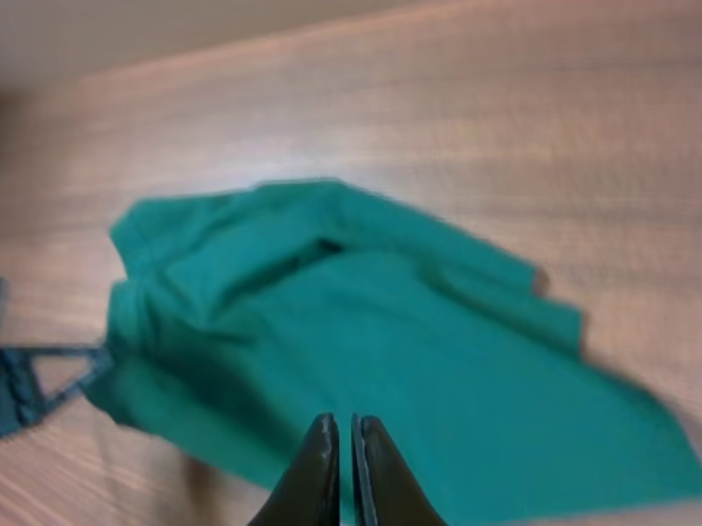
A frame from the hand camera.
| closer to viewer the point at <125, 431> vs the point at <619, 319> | point at <619, 319> |
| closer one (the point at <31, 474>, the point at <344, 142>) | point at <344, 142> |
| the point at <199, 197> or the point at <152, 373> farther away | point at <199, 197> |
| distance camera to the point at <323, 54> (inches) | 21 |
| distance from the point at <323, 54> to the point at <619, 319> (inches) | 16 |
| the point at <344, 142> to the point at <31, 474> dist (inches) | 21 |
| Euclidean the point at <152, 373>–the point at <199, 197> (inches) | 8 |
